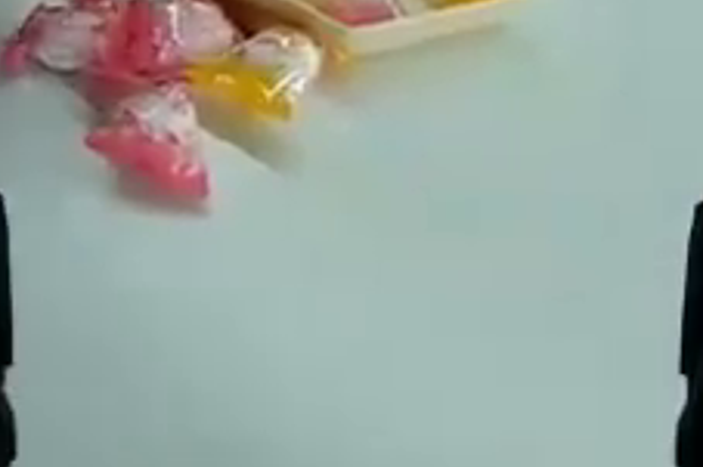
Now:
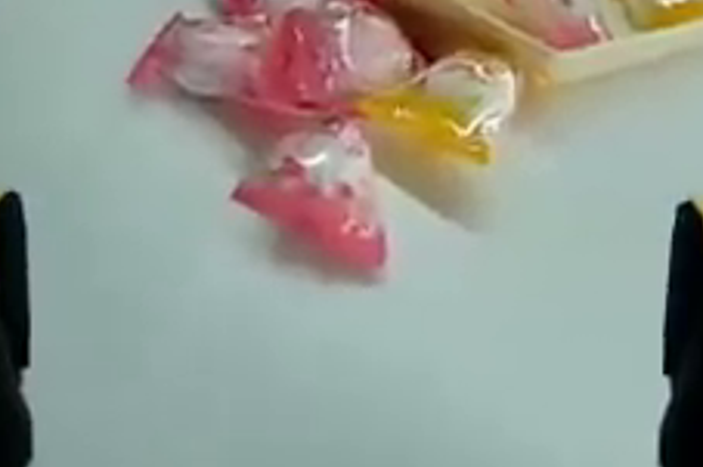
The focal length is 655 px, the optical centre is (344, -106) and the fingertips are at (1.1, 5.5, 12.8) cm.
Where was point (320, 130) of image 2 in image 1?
[153, 92]
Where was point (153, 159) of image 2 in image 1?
[18, 119]
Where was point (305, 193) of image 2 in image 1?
[140, 139]
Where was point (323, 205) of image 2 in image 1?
[155, 149]
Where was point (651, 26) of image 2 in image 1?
[443, 5]
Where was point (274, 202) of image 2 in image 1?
[115, 147]
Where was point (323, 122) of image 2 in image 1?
[155, 85]
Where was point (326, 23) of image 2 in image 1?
[160, 7]
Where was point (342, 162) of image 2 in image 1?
[170, 116]
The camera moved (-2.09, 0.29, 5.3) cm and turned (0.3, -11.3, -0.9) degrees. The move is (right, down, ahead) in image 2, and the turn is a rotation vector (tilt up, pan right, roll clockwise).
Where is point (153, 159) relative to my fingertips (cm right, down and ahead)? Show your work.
Match in image 1: (18, 119)
Lens distortion: too large to triangulate
Depth ≈ 21.6 cm
Right of the camera ≈ -6.9 cm
Down from the camera ≈ 9.6 cm
Offset = (right, down, depth) - fingertips = (-6.9, 9.6, 21.6) - (1.1, 5.5, 12.8) = (-8.0, 4.1, 8.8) cm
If I closed now, would that point be between the fingertips? no
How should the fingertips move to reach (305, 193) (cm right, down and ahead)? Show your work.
Match in image 1: (140, 139)
Lens distortion: noticeable, but triangulation still works here
Without the rotation = (140, 139) rotated by (-0.3, 11.3, 0.9) degrees = (271, 131)
Parallax in y = 131 - 193 = -62 px
Pixels from centre = 131 - (-106) = 237 px
Depth = (focal length * move down - pixels from centre * move ahead) / parallax = (655 * 0.29 - 237 * 5.3) / (-62) = (189.95 - 1256.1) / (-62) = -1066.15 / (-62) = 17.2 cm
Right of the camera ≈ -1.1 cm
Down from the camera ≈ 8.6 cm
Offset = (right, down, depth) - fingertips = (-1.1, 8.6, 17.2) - (1.1, 5.5, 12.8) = (-2.2, 3.1, 4.4) cm
If I closed now, would that point be between the fingertips? no
